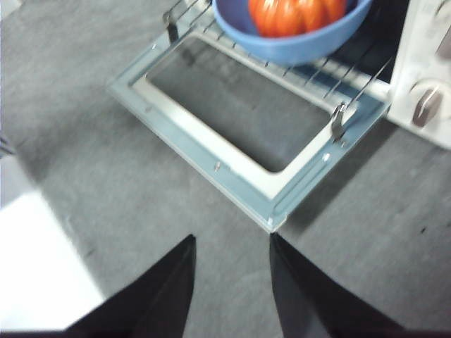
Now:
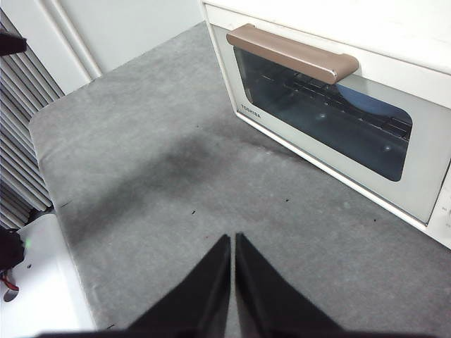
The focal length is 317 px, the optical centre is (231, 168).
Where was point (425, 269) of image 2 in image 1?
[390, 154]
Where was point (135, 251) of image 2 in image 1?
[104, 179]
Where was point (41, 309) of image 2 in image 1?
[19, 247]
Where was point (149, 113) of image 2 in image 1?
[93, 33]
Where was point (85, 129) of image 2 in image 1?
[26, 60]
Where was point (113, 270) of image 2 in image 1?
[84, 200]
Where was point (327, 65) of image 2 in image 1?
out of view
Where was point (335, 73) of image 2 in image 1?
out of view
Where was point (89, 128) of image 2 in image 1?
[30, 59]
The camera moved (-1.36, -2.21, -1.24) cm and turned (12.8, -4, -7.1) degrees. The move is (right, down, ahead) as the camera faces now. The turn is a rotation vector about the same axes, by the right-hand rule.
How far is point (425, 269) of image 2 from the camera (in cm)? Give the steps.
Same point in image 1: (390, 154)
Lens distortion: small
Without the rotation = (390, 154) rotated by (-12.8, 4, 7.1) degrees = (419, 249)
Shift in y = 249 - 269 = -20 px
Pixels from centre = 249 - 168 = 81 px
Depth = (focal length * move down - pixels from centre * move ahead) / shift = (317 * (-2.21) - 81 * (-1.24)) / (-20) = (-700.57 - (-100.44)) / (-20) = -600.13 / (-20) = 30.0 cm
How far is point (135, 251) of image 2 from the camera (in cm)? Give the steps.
Same point in image 1: (104, 179)
Lens distortion: small
Without the rotation = (104, 179) rotated by (-12.8, 4, 7.1) degrees = (121, 236)
Shift in y = 236 - 251 = -15 px
Pixels from centre = 236 - 168 = 68 px
Depth = (focal length * move down - pixels from centre * move ahead) / shift = (317 * (-2.21) - 68 * (-1.24)) / (-15) = (-700.57 - (-84.32)) / (-15) = -616.25 / (-15) = 41.1 cm
